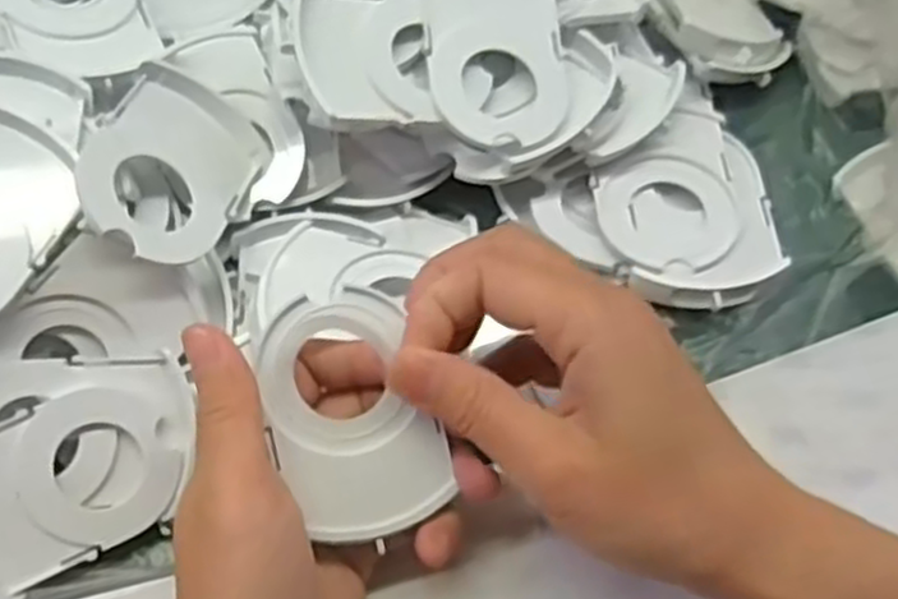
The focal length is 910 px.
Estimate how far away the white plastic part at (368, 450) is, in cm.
28.3
